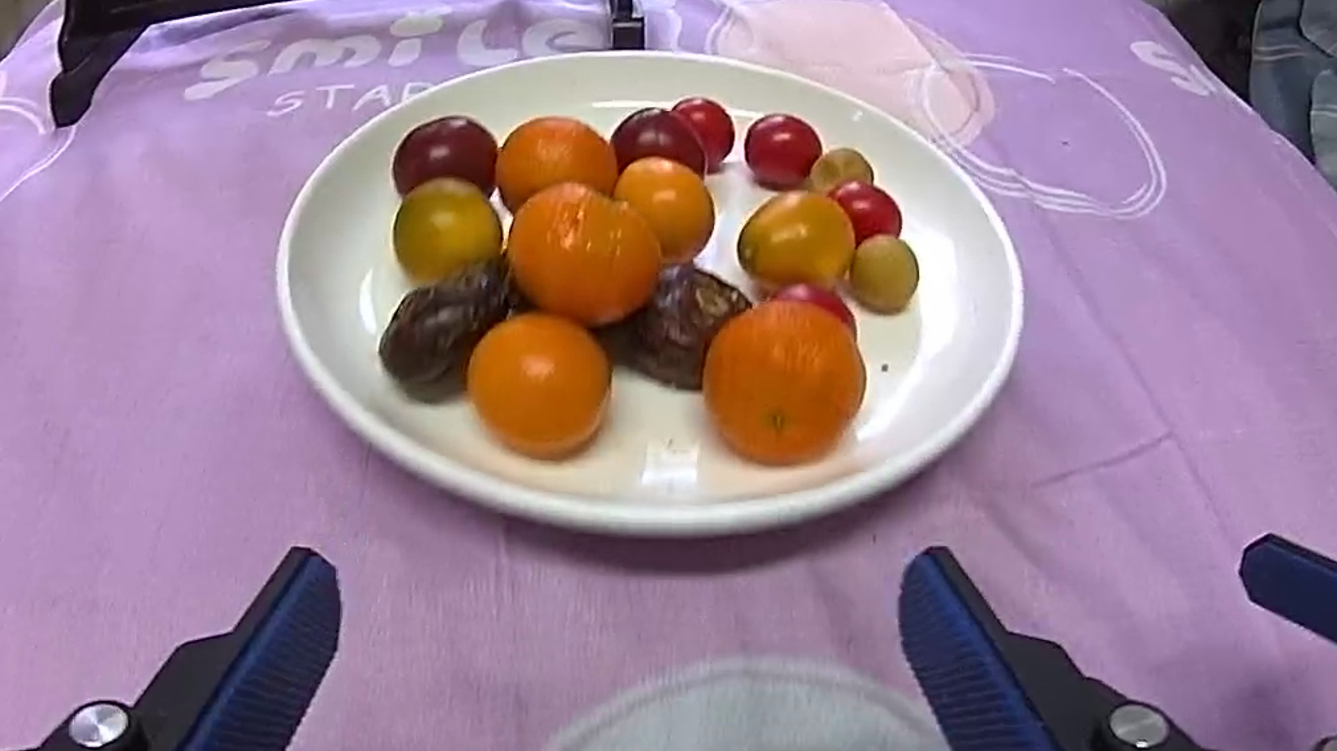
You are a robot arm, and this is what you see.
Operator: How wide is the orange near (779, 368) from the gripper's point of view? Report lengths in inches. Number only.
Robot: 1.7
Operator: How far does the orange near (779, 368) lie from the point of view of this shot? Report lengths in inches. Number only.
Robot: 8.1
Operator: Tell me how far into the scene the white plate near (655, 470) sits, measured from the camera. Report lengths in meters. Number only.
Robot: 0.227
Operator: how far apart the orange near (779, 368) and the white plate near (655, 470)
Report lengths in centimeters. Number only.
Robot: 4.7
